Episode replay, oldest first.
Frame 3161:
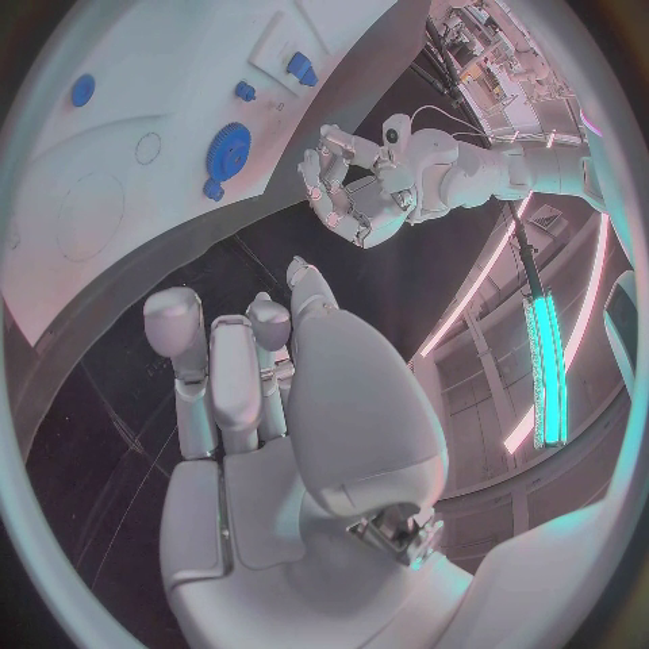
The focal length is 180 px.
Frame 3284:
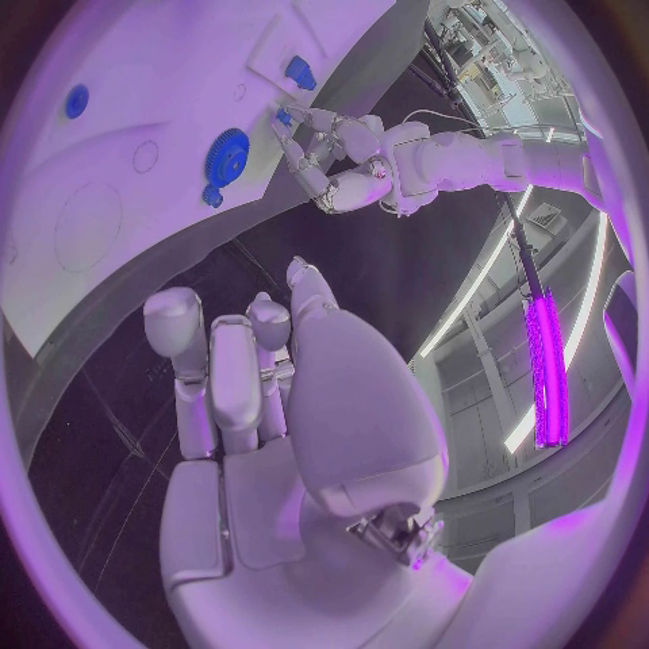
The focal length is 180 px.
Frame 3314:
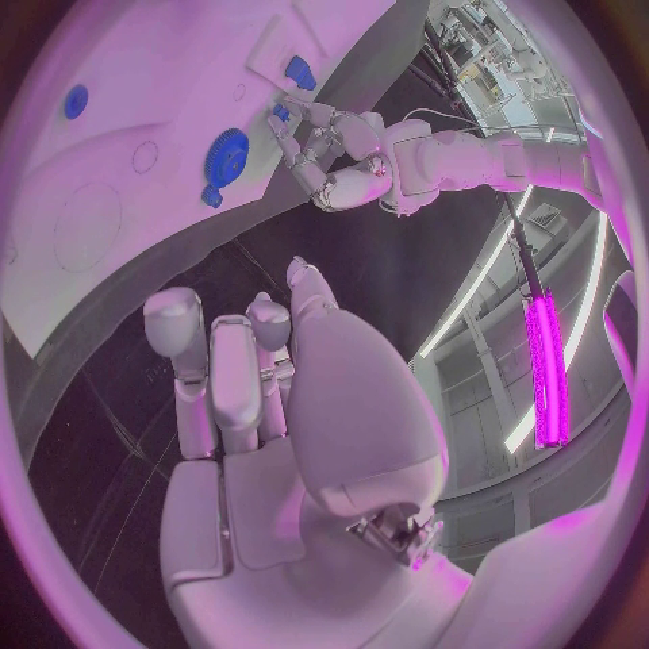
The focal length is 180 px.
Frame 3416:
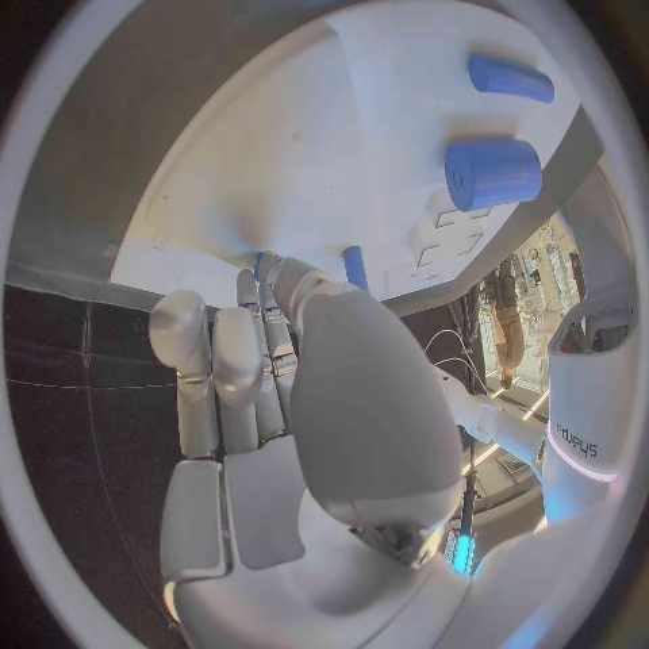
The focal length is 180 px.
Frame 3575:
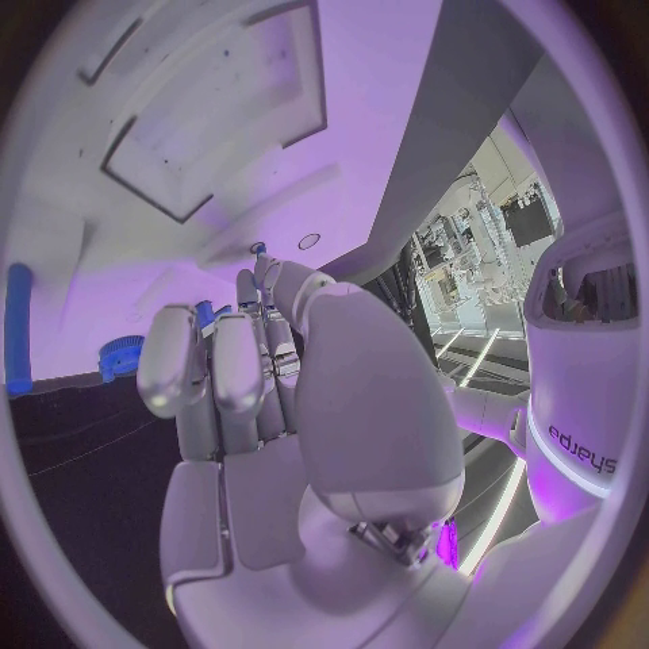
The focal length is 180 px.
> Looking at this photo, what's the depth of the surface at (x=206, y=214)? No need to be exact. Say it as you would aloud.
Eight centimetres
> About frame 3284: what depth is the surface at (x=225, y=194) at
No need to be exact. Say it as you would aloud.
Twenty-two centimetres
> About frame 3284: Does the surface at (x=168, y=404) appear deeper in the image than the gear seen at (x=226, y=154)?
Yes
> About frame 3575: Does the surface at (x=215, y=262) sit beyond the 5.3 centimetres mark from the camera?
Yes
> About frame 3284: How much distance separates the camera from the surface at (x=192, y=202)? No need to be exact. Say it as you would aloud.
Seventeen centimetres
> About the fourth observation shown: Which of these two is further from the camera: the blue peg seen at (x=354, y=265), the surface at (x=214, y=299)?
The surface at (x=214, y=299)
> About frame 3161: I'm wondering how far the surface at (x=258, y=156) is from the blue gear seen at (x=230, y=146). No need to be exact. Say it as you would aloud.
Ten centimetres
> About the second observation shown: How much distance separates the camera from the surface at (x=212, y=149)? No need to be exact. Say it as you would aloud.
Fourteen centimetres
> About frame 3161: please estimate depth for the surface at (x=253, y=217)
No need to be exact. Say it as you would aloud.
Thirty-eight centimetres
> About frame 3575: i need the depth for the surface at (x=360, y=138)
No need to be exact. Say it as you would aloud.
Nine centimetres
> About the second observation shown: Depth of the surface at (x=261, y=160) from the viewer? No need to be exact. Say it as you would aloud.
Twenty-four centimetres
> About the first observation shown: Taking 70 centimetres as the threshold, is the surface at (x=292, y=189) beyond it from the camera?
No
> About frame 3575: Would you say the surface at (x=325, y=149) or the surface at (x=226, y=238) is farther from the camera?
The surface at (x=226, y=238)
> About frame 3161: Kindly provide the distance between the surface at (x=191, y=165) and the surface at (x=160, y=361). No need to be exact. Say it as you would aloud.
Sixty-three centimetres
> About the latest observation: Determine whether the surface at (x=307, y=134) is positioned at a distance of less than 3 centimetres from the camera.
No
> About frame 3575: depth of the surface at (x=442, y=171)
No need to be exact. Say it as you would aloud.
Fifteen centimetres
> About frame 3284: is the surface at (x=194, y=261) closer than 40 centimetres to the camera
Yes
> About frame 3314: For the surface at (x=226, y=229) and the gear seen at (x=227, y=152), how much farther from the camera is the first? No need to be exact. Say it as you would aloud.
Fifteen centimetres
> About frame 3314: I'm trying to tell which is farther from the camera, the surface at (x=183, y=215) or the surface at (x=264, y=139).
The surface at (x=264, y=139)
